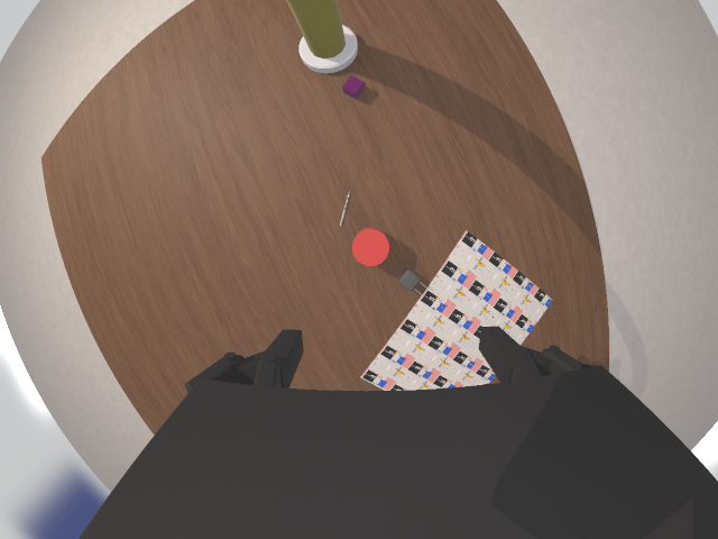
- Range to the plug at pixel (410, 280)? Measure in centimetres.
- 41.6cm, roughly.
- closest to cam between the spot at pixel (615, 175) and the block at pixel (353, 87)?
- The block at pixel (353, 87), it seems.
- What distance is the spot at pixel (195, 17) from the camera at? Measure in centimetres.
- It's roughly 35.3cm from the lens.
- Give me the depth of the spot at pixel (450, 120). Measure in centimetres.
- Roughly 38.5cm from the viewpoint.
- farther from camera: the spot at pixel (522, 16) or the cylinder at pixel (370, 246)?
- My answer is the spot at pixel (522, 16).
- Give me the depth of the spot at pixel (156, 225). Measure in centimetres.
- Close to 44.2cm.
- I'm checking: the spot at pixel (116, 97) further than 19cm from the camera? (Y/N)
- Y
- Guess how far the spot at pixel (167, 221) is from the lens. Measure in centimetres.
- Around 44.0cm.
